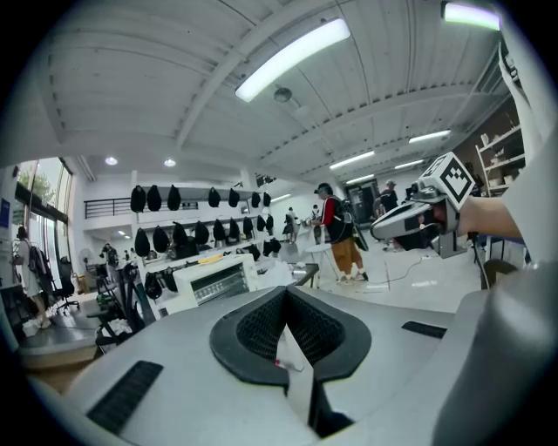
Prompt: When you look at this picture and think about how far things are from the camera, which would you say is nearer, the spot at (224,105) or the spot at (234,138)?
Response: The spot at (224,105).

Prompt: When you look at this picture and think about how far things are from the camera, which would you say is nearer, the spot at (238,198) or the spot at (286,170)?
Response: The spot at (238,198).

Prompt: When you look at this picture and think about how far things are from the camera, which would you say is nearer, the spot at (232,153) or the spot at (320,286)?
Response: The spot at (320,286).

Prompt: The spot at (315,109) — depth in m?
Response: 1.73 m.

